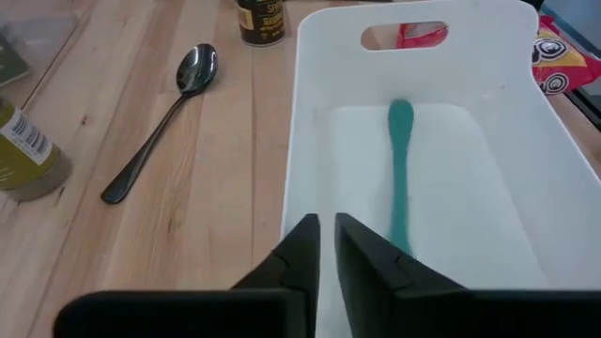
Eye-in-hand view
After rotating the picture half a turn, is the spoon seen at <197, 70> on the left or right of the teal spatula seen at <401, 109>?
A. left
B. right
B.
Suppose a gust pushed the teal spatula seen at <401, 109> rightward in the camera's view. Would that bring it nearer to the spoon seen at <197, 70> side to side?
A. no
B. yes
A.
